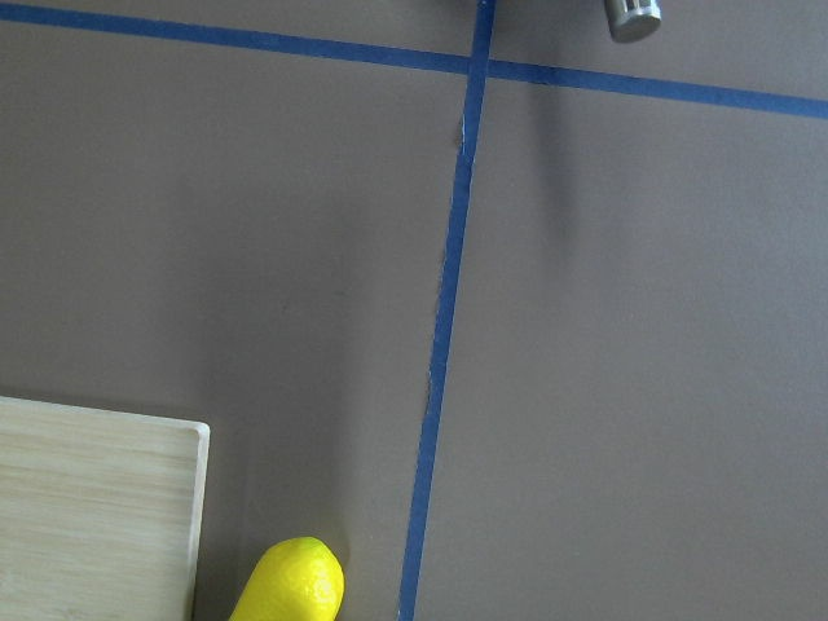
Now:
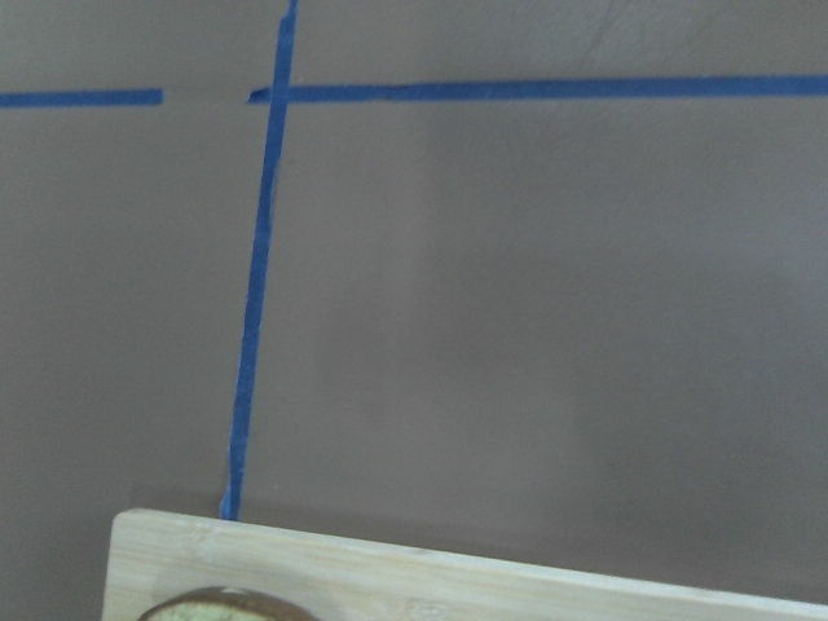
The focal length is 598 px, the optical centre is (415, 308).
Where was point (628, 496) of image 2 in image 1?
[76, 347]
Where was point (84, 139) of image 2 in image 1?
out of view
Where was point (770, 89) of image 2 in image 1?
[203, 37]
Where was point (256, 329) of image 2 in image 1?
out of view
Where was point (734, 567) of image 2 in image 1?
[145, 397]
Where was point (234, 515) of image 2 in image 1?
out of view
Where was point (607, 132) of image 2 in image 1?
[80, 58]
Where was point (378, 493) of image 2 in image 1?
out of view
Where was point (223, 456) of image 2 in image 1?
out of view
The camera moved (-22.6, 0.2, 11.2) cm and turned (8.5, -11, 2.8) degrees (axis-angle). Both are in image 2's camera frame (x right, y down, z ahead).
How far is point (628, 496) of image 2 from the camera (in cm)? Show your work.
Same point in image 1: (76, 347)
Lens distortion: small
Without the rotation = (76, 347) rotated by (-8.5, 11, -2.8) degrees = (213, 444)
Shift in x = 213 - 628 = -415 px
Pixels from centre = 213 - 415 = -202 px
Depth = (focal length * move right - pixels from centre * move ahead) / shift = (598 * (-22.6) - (-202) * 11.2) / (-415) = (-13514.8 - (-2262.4)) / (-415) = -11252.4 / (-415) = 27.1 cm
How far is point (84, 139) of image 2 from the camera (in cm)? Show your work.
Same point in image 1: out of view, so can't triangulate
Depth ~ 35.6 cm
